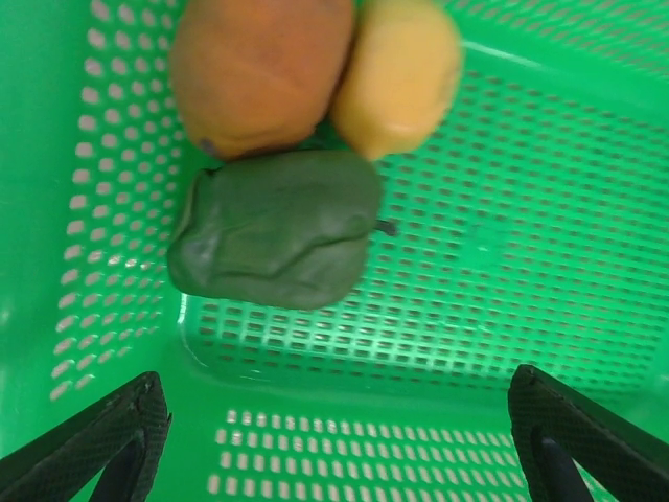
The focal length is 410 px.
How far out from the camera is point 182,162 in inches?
6.73

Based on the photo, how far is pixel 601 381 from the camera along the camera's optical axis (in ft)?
0.833

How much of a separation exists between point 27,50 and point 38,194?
33mm

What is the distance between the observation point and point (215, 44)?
0.408ft

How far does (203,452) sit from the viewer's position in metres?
0.174

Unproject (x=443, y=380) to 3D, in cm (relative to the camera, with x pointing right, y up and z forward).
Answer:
(6.5, -7.6, 23.4)

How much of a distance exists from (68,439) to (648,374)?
1.044 feet

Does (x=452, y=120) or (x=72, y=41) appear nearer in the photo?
(x=72, y=41)

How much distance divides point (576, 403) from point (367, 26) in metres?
0.136

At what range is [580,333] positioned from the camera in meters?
0.243

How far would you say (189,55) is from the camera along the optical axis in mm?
127

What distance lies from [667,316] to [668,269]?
3.1 cm

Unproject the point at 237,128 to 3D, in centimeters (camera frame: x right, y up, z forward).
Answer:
(-3.1, 4.0, 13.6)

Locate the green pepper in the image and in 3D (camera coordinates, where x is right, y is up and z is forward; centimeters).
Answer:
(277,230), at (-1.9, 0.6, 14.7)

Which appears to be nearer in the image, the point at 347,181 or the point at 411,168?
the point at 347,181

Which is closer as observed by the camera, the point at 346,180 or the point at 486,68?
the point at 346,180

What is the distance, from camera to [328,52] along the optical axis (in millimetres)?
136

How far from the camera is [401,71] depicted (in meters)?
0.151

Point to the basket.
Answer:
(503,314)

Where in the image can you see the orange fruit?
(260, 68)
